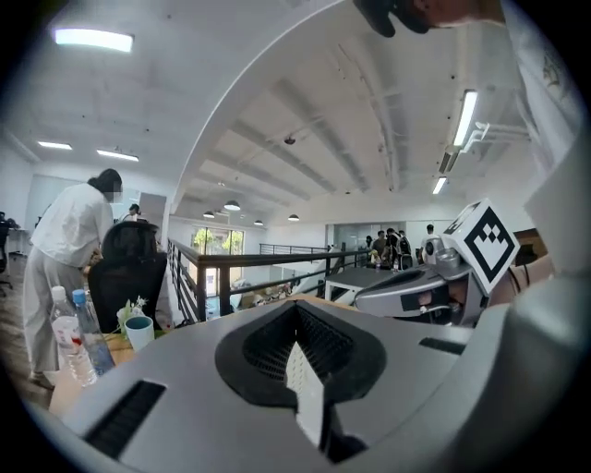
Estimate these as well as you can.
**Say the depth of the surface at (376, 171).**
4.12m

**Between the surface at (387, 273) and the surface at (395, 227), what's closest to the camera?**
The surface at (387, 273)

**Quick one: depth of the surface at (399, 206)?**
4.74m

